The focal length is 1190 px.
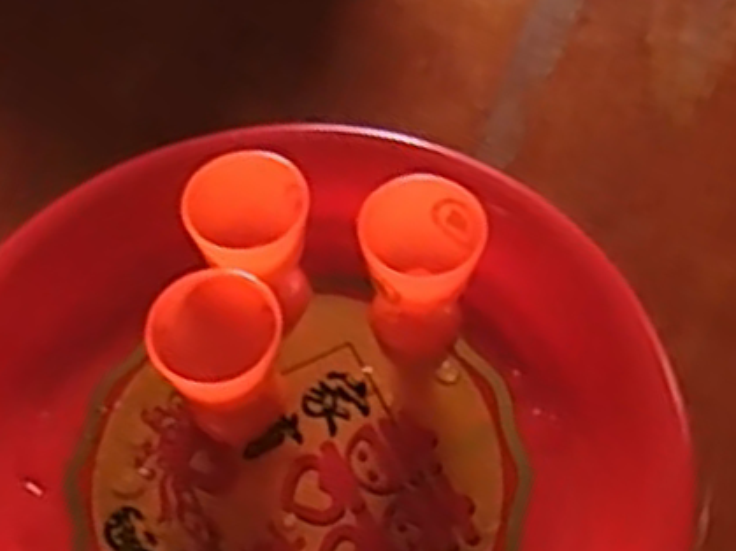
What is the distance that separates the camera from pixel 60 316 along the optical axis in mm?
428

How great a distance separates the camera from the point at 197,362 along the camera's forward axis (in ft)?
1.263

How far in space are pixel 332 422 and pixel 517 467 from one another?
0.066 meters

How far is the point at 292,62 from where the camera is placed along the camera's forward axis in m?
0.500

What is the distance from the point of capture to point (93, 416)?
0.423m

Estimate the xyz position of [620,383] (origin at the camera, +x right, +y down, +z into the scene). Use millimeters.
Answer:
(87, 38, 406)

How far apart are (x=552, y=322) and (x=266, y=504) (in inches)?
4.76

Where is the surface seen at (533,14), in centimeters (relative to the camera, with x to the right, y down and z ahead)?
(7.0, -11.0, 50.9)

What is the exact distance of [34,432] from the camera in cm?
41.8

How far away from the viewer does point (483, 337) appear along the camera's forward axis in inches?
17.21

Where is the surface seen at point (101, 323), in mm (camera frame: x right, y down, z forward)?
(-96, 18, 432)

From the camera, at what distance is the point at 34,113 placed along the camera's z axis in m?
0.478

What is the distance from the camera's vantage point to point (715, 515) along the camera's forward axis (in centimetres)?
40.2

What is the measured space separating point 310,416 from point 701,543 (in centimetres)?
14.1

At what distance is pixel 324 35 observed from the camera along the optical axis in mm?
507
